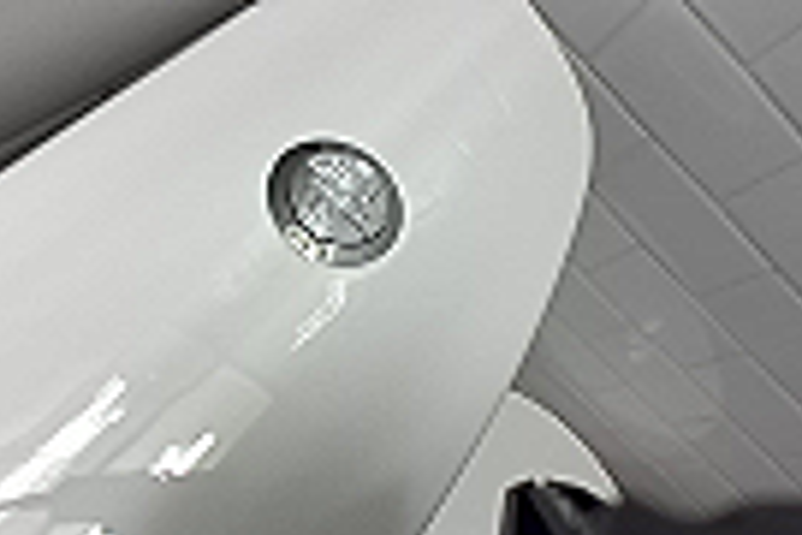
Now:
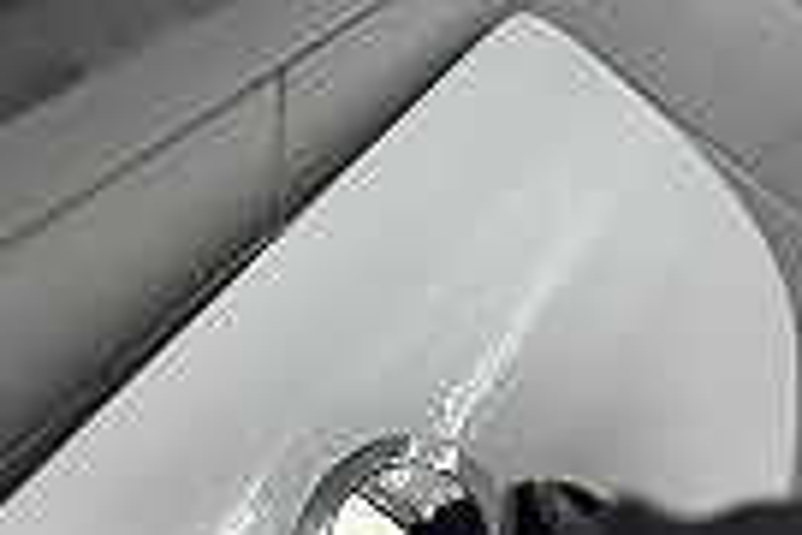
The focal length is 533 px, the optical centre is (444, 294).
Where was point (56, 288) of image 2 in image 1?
out of view
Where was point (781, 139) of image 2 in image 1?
[606, 36]
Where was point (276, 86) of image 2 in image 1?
out of view
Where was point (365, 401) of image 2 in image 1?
[309, 119]
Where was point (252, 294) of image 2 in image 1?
[228, 41]
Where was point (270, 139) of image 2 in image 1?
out of view
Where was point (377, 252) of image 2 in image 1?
[317, 34]
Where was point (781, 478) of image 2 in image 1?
[566, 222]
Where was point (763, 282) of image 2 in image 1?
[575, 116]
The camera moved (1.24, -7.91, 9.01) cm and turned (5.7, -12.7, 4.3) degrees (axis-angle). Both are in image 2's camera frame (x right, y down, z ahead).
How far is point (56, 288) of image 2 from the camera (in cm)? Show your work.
Same point in image 1: out of view, so can't triangulate
Estimated depth ≈ 12.5 cm
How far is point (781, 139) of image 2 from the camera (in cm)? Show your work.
Same point in image 1: (606, 36)
Lens distortion: small
Without the rotation = (606, 36) rotated by (-5.7, 12.7, -4.3) degrees = (716, 62)
Disparity in y = 62 − 139 = -77 px
Pixels from centre = 62 − 294 = -232 px
Depth = (focal length × move down − pixels from centre × move ahead) / disparity = (533 × (-7.91) − (-232) × 9.01) / (-77) = (-4216.03 − (-2090.32)) / (-77) = -2125.71 / (-77) = 27.6 cm
